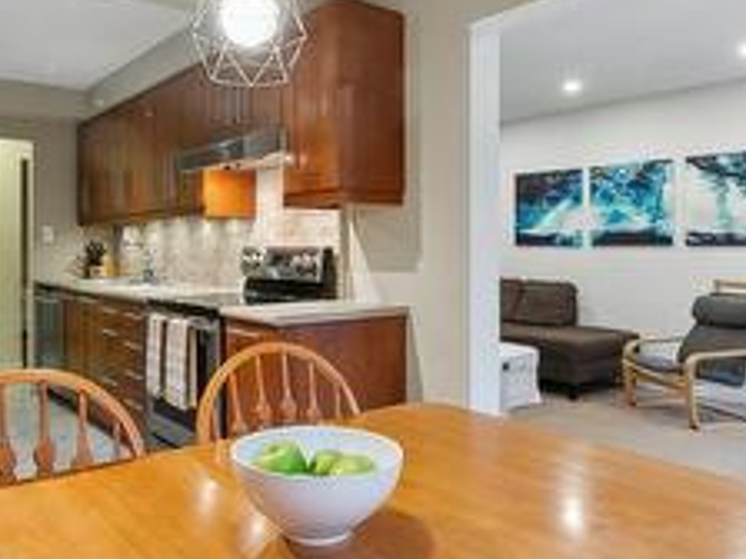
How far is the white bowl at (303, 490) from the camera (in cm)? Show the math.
Endpoints: (228, 458), (404, 458)
Actual size ≈ 25.5 cm
Size in the image = 404 - 228 = 176 px
Focal length ≈ 710 px
Depth = focal length * actual size / size in the image = 710 * 25.5 / 176 = 102.9 cm
